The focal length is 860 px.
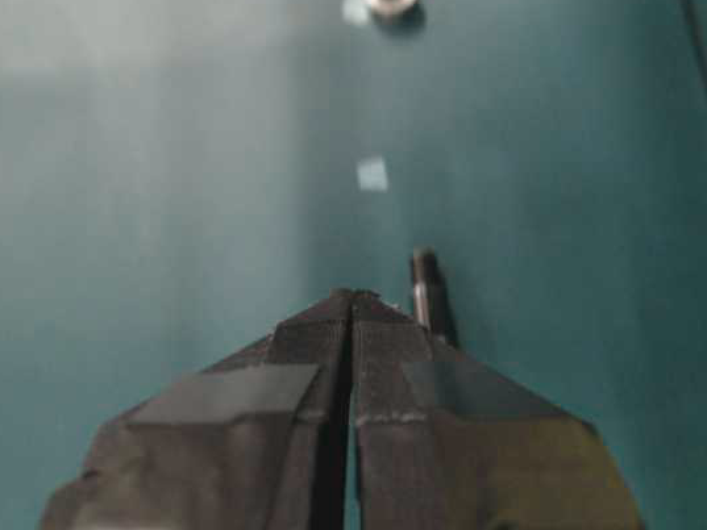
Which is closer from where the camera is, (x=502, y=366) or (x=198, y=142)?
(x=502, y=366)

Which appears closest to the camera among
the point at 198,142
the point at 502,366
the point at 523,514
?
the point at 523,514

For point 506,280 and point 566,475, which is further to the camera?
point 506,280

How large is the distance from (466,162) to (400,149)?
0.098ft

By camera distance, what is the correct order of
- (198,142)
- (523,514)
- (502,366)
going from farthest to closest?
(198,142) → (502,366) → (523,514)

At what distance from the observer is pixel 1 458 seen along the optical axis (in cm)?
34.9

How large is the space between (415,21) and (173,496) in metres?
0.365

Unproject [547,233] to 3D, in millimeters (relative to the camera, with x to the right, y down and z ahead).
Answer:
(81, -13, 358)

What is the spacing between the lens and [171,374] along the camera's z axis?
0.354 metres

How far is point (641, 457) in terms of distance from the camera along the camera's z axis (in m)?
0.321

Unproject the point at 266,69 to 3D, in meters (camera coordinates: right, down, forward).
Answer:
(-0.041, -0.092, 0.403)

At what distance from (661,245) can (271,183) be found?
16.8cm

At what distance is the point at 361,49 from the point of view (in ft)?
1.316

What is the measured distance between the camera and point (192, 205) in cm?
38.1

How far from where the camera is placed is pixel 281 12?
1.358 feet

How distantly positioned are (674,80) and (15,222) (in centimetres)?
30.0

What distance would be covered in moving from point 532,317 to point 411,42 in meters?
0.143

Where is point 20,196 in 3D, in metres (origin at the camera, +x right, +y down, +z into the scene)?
(-0.152, -0.031, 0.393)

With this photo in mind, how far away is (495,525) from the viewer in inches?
2.50

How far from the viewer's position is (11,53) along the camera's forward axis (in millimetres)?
423

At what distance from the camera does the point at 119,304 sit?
36.8 centimetres

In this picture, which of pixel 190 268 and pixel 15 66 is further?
pixel 15 66

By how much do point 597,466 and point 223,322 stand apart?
30.0cm
